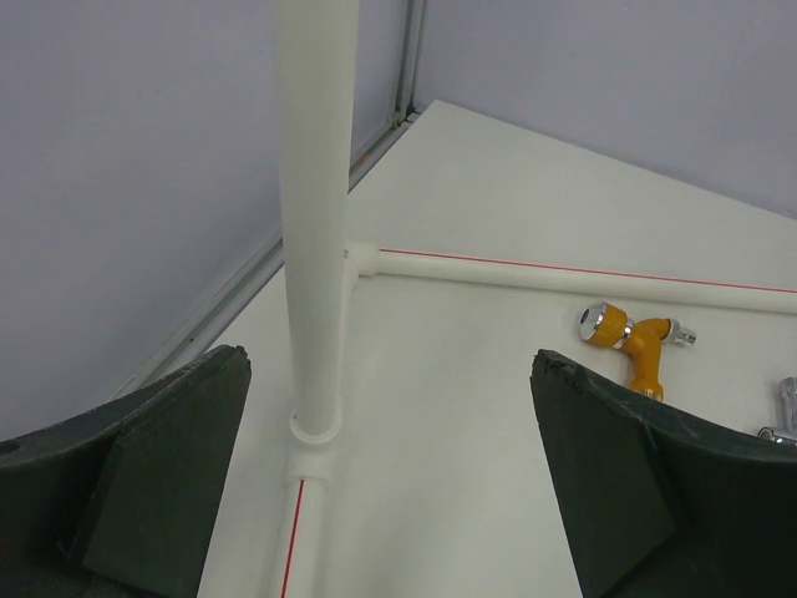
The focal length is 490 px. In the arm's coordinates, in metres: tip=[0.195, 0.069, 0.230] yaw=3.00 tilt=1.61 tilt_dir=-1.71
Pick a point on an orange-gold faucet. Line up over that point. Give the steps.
Orange-gold faucet: pixel (607, 327)
Spot straight below the gripper: (355, 555)
Gap right in the image ≈ 0.208 m
Gap up in the image ≈ 0.176 m
Image right, in the arm's axes = (cos(yaw), sin(yaw)) = (cos(3.00), sin(3.00)) = (-0.990, 0.141)
Image up, in the arm's axes = (-sin(yaw), cos(yaw)) = (-0.141, -0.990)
Move = gap right × image right + gap up × image up = 0.208 × (-0.990, 0.141) + 0.176 × (-0.141, -0.990) = (-0.231, -0.145) m
Target = tip + move = (0.195, 0.069) + (-0.231, -0.145) = (-0.036, -0.076) m
Length of the move = √((-0.231)² + (-0.145)²) = 0.273 m
Already lined up (within 0.02 m)? 0.273 ≥ 0.02, so no
